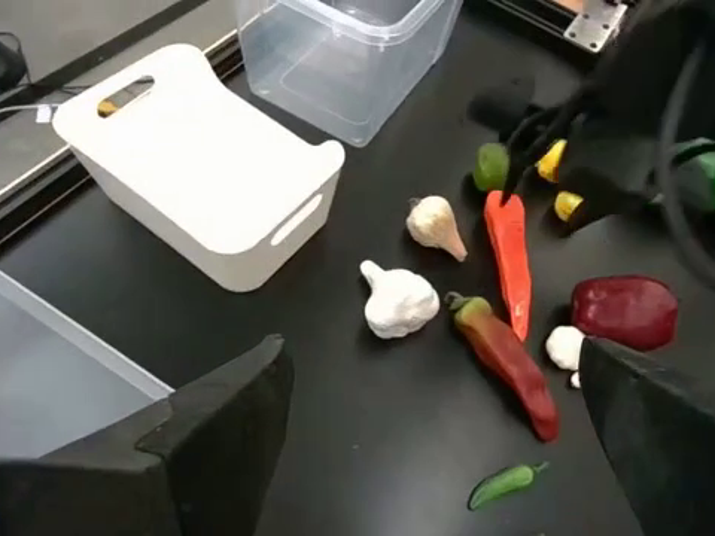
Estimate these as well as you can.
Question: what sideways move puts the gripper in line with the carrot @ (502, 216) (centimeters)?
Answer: Approximately 8.7 centimeters to the right.

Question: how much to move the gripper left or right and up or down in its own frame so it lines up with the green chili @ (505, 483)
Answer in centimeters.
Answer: Move the gripper 7.0 centimeters to the right and 21.0 centimeters down.

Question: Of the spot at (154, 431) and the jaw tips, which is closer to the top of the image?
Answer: The jaw tips are closer to the top edge than the spot at (154, 431).

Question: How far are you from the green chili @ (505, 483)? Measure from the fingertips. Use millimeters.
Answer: It measures 287 millimeters.

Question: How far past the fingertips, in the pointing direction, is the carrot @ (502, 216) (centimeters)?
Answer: The carrot @ (502, 216): 33.9 centimeters.

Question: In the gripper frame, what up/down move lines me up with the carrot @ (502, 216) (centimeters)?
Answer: The gripper's vertical error to the carrot @ (502, 216), expressed in its own frame, is 4.8 centimeters down.

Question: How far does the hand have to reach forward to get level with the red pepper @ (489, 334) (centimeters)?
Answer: Approximately 25.1 centimeters.

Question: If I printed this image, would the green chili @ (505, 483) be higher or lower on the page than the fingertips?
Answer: In the image, the green chili @ (505, 483) appears lower than the fingertips.

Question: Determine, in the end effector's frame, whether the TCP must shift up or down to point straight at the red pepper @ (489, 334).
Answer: For pointing at the red pepper @ (489, 334), the required vertical shift in the gripper's own frame is down.

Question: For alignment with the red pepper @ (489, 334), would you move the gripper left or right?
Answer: Looks like right.

